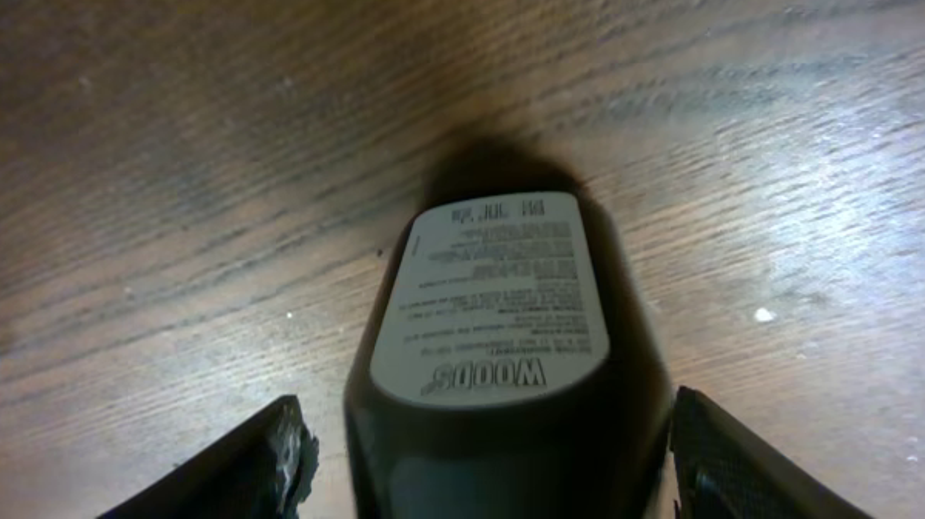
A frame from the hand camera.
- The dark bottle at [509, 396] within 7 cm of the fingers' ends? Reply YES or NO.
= YES
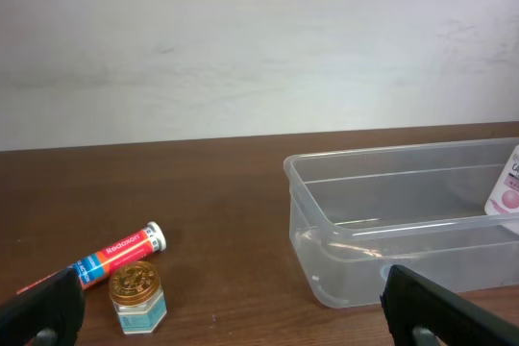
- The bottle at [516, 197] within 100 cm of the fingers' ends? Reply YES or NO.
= YES
